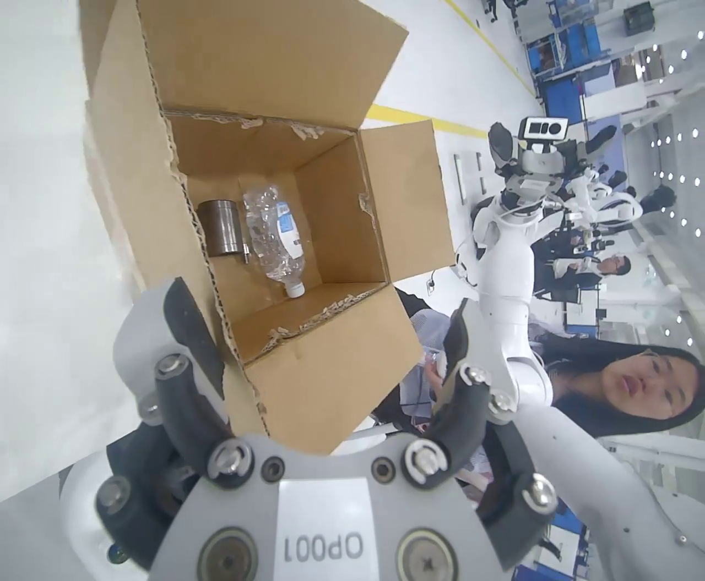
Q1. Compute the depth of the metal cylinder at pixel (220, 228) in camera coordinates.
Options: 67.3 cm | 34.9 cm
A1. 34.9 cm

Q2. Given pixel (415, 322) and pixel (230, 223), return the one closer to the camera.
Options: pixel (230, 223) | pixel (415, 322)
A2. pixel (230, 223)

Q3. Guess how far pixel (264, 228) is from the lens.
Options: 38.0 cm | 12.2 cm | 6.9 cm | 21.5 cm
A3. 38.0 cm

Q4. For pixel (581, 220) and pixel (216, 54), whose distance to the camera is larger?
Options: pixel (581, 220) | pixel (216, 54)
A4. pixel (581, 220)

